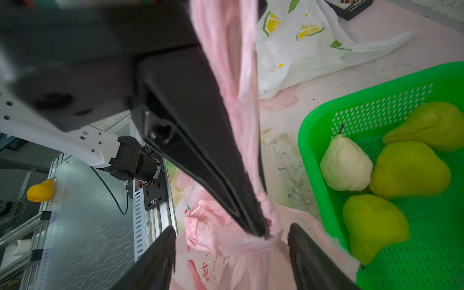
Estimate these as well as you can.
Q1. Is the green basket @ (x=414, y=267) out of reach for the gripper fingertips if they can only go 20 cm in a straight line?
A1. Yep

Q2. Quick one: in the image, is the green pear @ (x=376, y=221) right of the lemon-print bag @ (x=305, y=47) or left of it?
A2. Right

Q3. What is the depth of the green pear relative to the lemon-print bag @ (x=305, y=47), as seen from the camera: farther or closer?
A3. Closer

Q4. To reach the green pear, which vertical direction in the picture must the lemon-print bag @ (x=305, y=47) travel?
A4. Down

